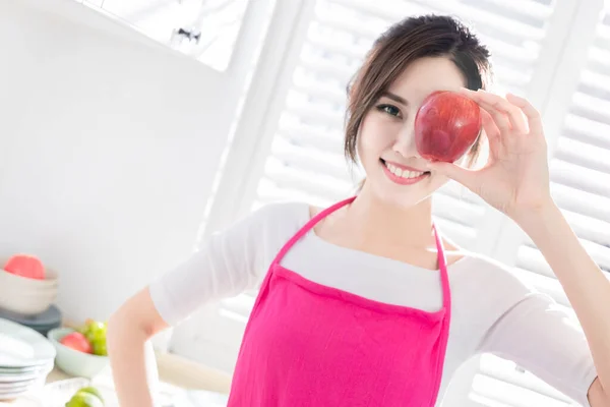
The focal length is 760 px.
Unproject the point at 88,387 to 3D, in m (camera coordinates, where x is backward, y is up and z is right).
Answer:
(-1.59, -0.39, -0.46)

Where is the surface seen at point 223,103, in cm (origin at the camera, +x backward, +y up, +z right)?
(-200, 27, -22)

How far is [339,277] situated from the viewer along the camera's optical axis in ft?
4.30

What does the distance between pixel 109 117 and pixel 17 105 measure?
0.75ft

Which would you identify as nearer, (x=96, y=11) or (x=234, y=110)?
(x=96, y=11)

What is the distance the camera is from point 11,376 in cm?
149

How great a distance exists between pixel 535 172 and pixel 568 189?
34.8 inches

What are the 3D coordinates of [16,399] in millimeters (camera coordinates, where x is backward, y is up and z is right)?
(-1528, -396, -583)

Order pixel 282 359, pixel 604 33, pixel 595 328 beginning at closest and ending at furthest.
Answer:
pixel 595 328 < pixel 282 359 < pixel 604 33

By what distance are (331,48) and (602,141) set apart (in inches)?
28.6

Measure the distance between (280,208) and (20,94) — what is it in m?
0.89

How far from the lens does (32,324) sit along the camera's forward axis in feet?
5.93

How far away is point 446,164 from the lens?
3.81ft

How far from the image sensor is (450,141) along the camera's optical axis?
113 cm

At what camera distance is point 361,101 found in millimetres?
1301

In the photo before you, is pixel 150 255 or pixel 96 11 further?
pixel 150 255

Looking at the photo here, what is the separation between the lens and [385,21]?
1.97 metres

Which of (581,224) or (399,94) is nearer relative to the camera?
(399,94)

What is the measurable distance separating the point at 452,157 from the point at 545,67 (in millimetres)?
897

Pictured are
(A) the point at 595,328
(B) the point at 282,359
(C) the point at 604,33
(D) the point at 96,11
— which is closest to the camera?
(A) the point at 595,328

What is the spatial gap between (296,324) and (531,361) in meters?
0.38

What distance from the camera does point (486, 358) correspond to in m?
1.91

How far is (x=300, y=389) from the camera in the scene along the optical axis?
4.02 ft
